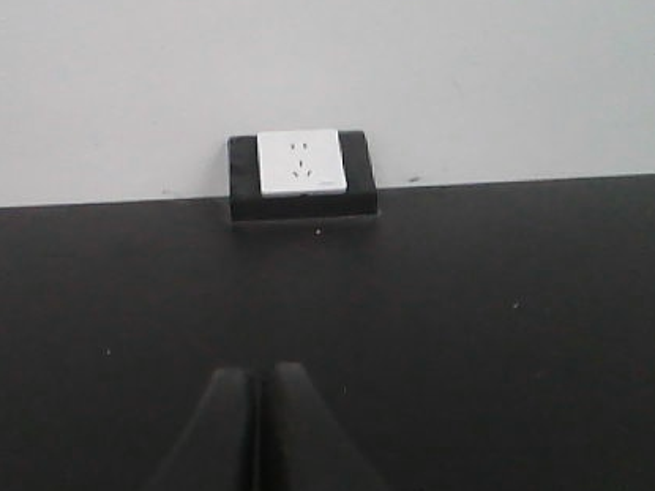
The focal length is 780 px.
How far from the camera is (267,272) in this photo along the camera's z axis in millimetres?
641

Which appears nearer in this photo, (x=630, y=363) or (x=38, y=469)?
(x=38, y=469)

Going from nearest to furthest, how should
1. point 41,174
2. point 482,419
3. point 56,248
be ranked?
point 482,419, point 56,248, point 41,174

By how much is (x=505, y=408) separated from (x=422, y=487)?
0.091 meters

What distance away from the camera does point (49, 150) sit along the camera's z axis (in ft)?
2.645

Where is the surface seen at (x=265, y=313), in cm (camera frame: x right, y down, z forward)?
(-4.5, 5.0, 56.9)

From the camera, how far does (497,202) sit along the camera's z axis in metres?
0.811

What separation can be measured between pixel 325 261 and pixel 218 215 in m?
0.161

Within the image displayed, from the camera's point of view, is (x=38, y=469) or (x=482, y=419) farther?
(x=482, y=419)

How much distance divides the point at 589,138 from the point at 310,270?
1.334 feet

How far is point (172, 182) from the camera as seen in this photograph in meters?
0.841

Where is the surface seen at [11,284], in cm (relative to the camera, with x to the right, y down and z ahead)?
(-25.4, 3.2, 61.0)

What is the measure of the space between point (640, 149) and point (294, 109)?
38.5 centimetres

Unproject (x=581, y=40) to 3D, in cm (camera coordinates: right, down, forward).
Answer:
(26.4, -21.5, 83.9)

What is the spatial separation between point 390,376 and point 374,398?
0.028 m

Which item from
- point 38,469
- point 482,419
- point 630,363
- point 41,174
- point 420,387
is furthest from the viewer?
point 41,174

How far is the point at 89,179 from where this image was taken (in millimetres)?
825

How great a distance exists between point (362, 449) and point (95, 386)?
0.559ft

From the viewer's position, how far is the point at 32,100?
30.80 inches

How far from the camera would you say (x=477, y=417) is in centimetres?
44.9

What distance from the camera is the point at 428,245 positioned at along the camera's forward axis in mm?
701

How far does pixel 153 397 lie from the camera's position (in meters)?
0.460

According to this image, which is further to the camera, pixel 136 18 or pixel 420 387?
pixel 136 18
